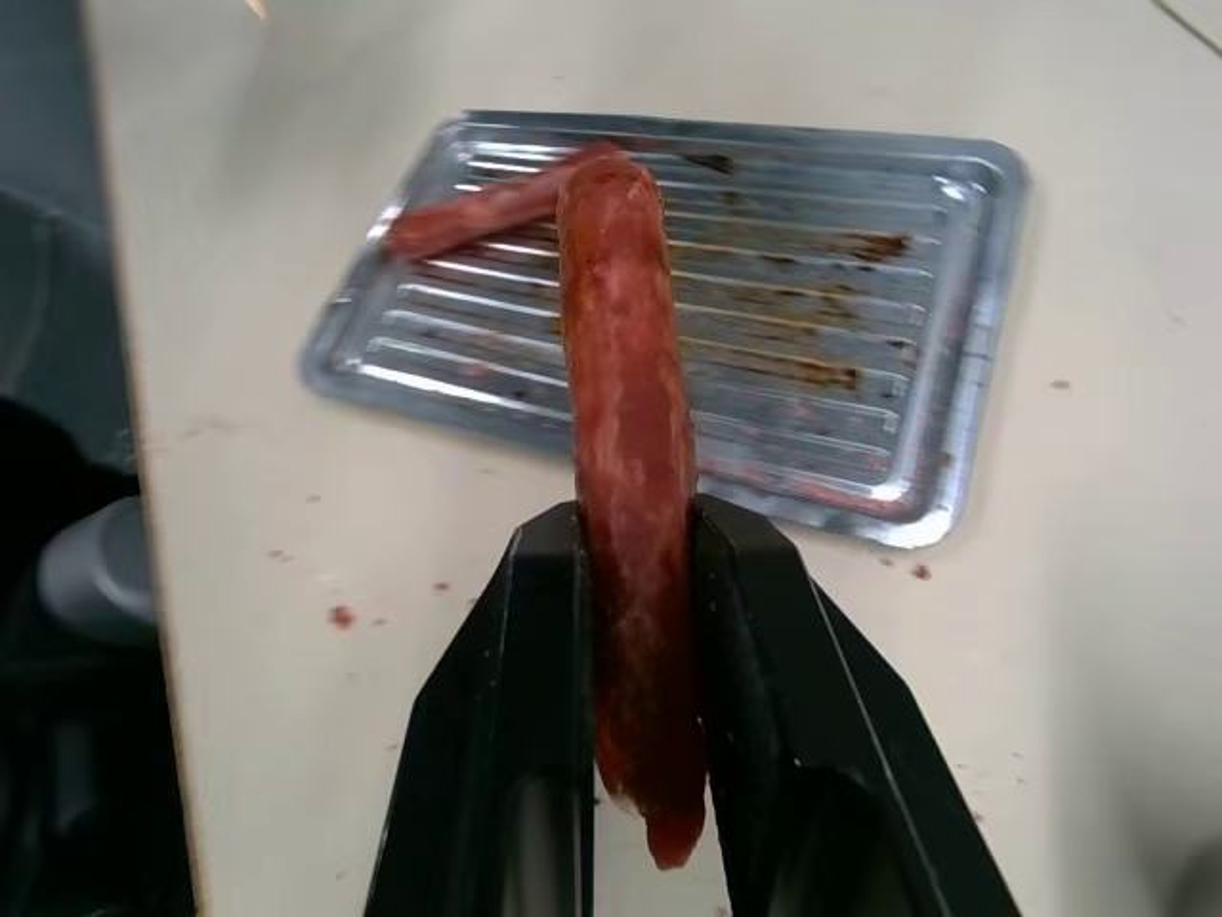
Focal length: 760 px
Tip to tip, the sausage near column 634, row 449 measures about 4 inches.
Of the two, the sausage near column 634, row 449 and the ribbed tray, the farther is the ribbed tray.
